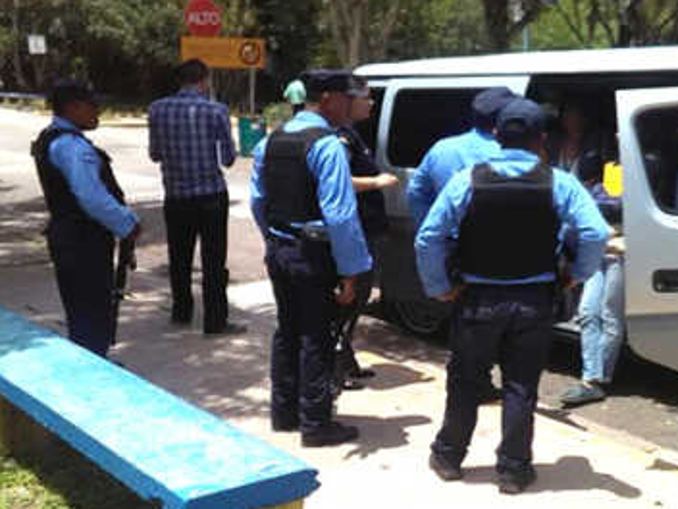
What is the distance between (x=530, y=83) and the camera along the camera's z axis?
18.1ft

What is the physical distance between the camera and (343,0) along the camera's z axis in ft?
86.2

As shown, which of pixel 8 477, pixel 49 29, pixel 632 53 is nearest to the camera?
pixel 8 477

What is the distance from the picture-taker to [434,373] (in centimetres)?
589

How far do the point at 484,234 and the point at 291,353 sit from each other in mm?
1352

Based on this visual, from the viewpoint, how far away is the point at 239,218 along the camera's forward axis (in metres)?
12.1

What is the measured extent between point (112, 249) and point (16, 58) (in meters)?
39.5

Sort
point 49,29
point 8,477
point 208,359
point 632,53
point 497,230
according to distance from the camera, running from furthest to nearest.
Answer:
point 49,29
point 208,359
point 632,53
point 8,477
point 497,230

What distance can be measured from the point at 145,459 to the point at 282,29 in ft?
125

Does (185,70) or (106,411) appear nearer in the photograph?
(106,411)

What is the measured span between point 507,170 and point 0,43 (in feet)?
145

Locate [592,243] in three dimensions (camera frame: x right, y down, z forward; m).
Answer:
(1.02, -0.04, 3.68)

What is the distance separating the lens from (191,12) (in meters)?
14.4

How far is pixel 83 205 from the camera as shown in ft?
15.7

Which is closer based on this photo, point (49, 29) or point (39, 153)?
point (39, 153)

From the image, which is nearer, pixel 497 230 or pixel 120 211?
pixel 497 230

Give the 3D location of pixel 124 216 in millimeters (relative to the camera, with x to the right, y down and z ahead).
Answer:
(-1091, -193, 4873)

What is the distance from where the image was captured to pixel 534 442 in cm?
454

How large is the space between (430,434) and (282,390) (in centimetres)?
78

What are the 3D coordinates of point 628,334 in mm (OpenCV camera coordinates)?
(1510, 417, 4733)

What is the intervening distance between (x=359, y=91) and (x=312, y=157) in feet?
1.81

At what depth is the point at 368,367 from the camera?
5941mm

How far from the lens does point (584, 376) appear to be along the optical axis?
5362mm
